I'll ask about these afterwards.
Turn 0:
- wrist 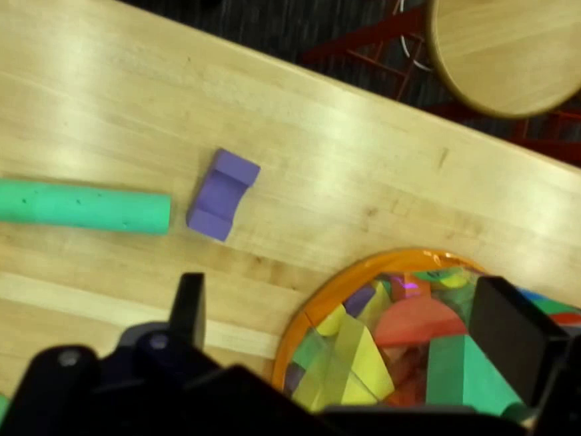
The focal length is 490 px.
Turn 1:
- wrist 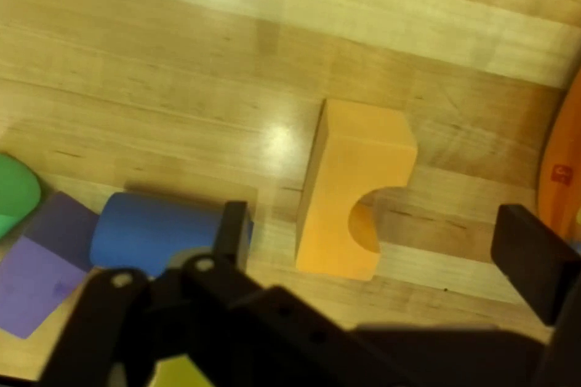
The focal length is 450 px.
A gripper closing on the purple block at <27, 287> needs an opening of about 0.037 meters.
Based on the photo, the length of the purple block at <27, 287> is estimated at 0.081 meters.
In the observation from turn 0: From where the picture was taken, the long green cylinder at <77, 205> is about 0.417 meters away.
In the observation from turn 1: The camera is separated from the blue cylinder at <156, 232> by 0.216 meters.
